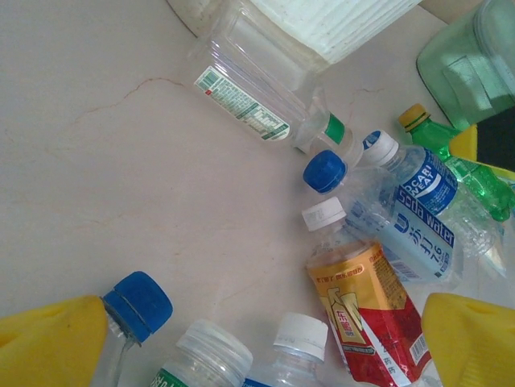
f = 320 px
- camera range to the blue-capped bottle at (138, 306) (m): 0.15
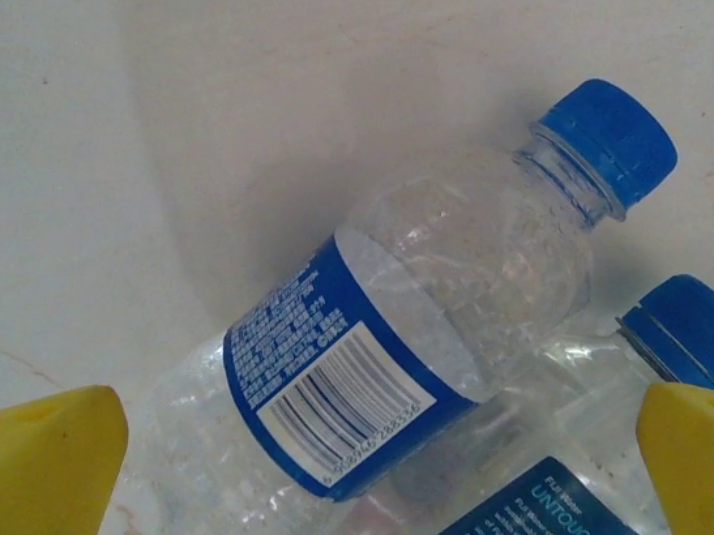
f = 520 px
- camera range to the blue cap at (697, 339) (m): 0.12
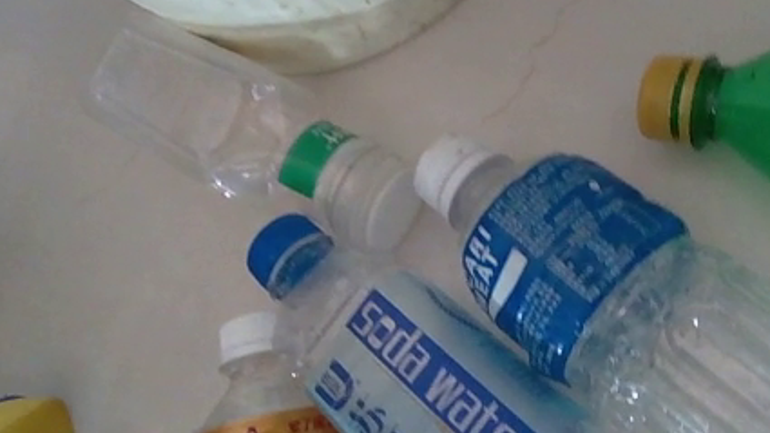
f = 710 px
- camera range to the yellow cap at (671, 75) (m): 0.24
